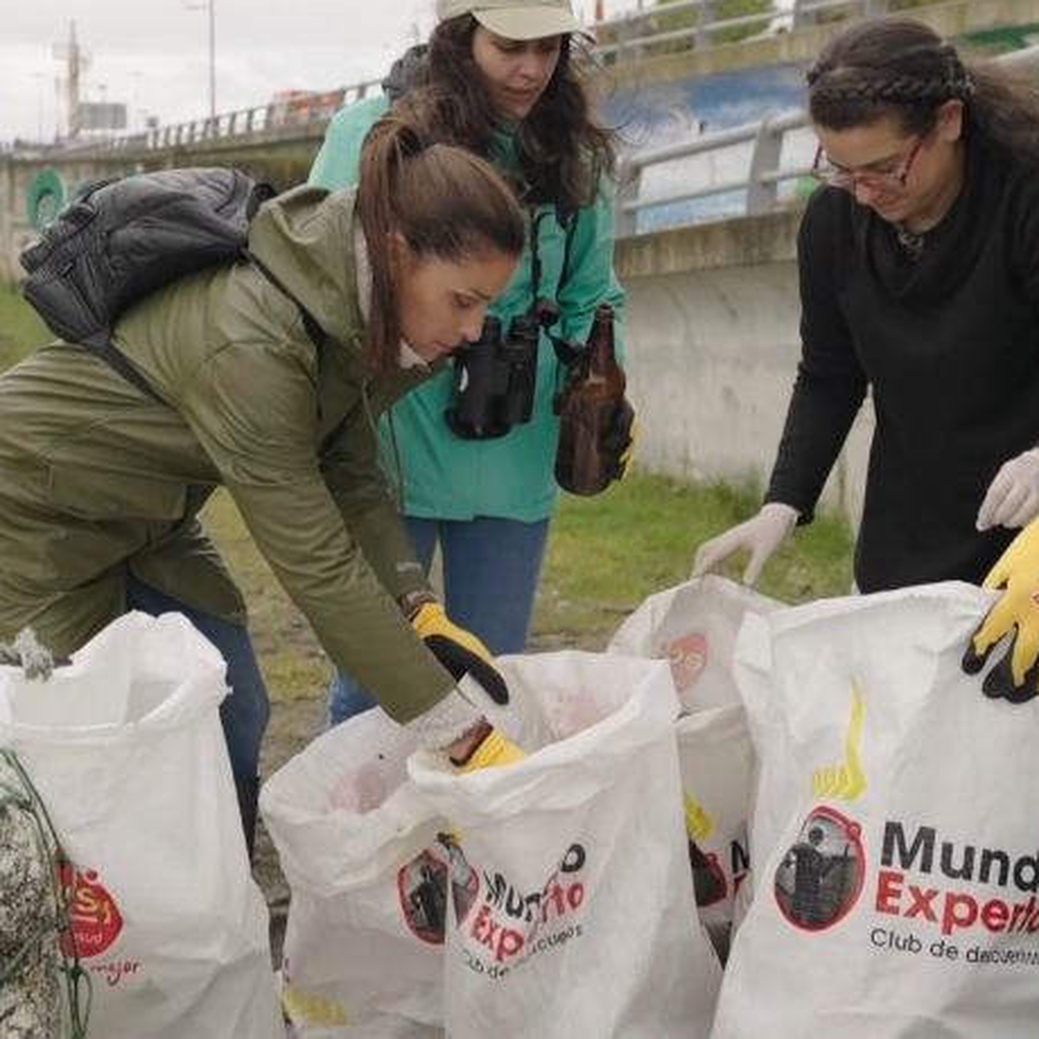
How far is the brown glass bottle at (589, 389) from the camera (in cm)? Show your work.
Endpoints: (601, 304), (590, 496)
Real size ≈ 36.0 cm
Apparent size = √((601 - 590)² + (496 - 304)²) = 192 px
Focal length ≈ 1830 px
Depth = focal length × real size / apparent size = 1830 × 36.0 / 192 = 343.1 cm
